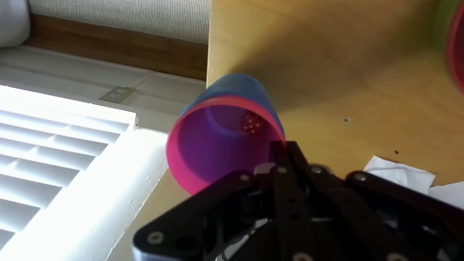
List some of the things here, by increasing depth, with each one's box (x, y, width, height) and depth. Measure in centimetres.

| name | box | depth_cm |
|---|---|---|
| red die | [241, 111, 24, 23] | 24.1 |
| white paper piece | [364, 156, 71, 39] | 26.1 |
| white window blind | [0, 86, 136, 166] | 54.2 |
| electrical outlet | [99, 87, 37, 17] | 97.4 |

